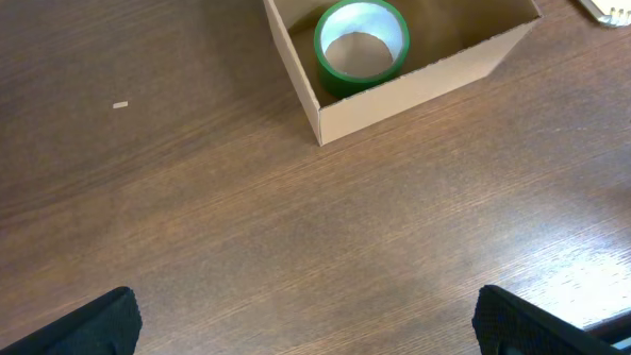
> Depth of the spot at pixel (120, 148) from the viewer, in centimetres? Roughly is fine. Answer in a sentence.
From where the picture was taken, the spot at pixel (120, 148) is about 37 cm away.
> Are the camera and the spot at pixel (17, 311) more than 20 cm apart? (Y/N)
Y
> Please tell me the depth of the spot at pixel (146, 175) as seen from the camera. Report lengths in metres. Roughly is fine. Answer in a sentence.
From where the picture was taken, the spot at pixel (146, 175) is about 0.37 m away.
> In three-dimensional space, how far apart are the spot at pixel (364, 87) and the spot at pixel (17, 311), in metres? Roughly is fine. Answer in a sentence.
Measured point to point, the spot at pixel (364, 87) and the spot at pixel (17, 311) are 0.42 m apart.
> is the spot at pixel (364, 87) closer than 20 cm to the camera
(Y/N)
N
